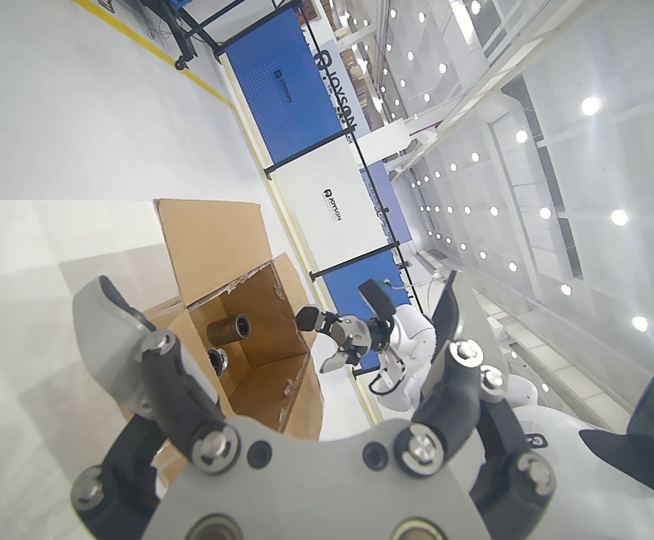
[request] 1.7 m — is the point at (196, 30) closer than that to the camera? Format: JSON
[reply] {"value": false}
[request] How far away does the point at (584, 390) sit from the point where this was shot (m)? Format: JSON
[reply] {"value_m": 4.61}
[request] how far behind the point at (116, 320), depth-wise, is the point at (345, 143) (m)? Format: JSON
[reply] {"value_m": 2.89}
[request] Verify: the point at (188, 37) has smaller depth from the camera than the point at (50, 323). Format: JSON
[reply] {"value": false}
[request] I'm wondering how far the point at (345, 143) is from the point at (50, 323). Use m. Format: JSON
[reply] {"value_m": 3.10}
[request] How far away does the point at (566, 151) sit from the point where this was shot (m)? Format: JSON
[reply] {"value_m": 4.06}
